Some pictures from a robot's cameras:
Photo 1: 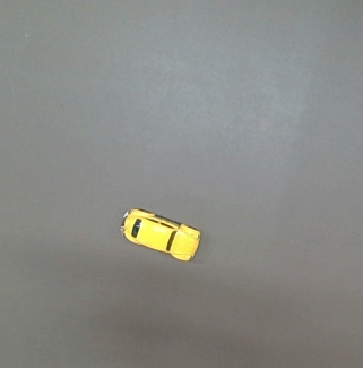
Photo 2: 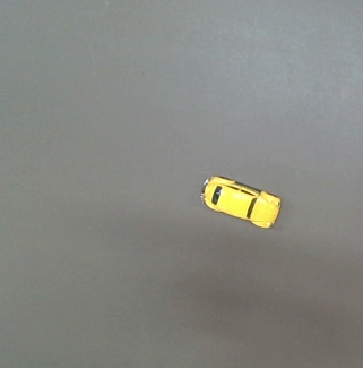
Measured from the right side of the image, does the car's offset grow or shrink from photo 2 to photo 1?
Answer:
grow
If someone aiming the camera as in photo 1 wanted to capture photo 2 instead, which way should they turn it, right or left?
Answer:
left
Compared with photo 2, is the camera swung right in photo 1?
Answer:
yes
